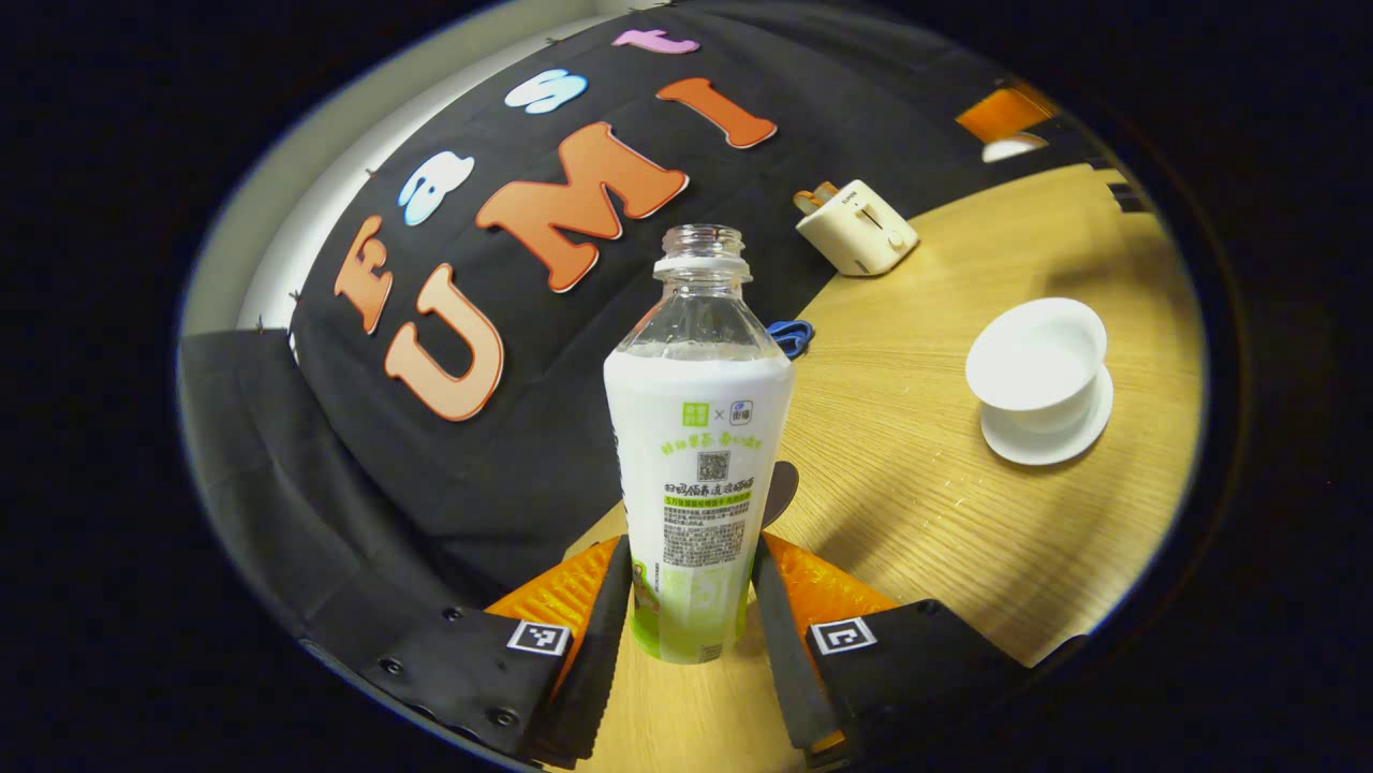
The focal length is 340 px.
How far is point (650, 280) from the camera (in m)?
0.61
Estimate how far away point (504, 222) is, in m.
0.55
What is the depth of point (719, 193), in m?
0.59
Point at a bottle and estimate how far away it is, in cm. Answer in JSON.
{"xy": [698, 366], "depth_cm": 8.2}
